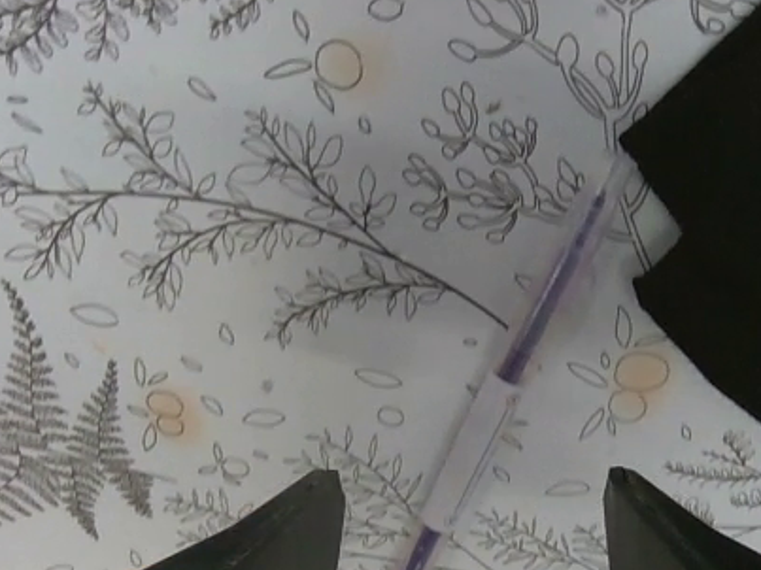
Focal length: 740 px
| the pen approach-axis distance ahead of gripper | 3.0 centimetres. |
